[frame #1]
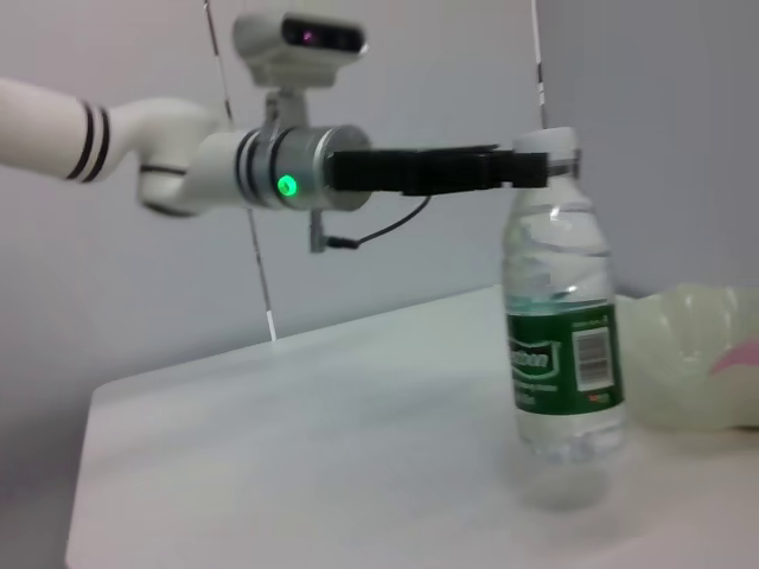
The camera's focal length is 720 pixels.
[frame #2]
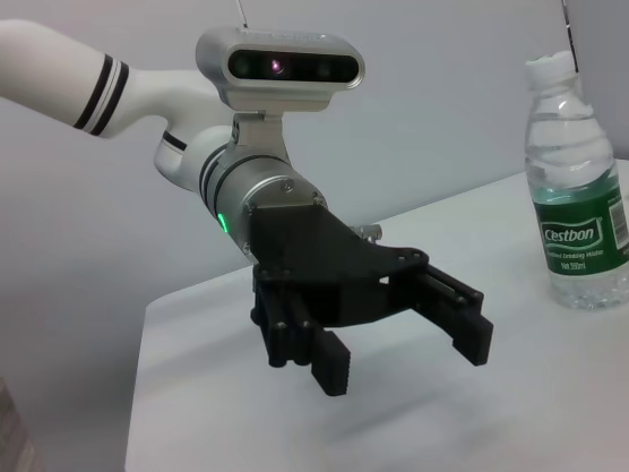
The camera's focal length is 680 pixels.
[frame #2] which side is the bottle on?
right

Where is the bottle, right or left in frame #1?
right

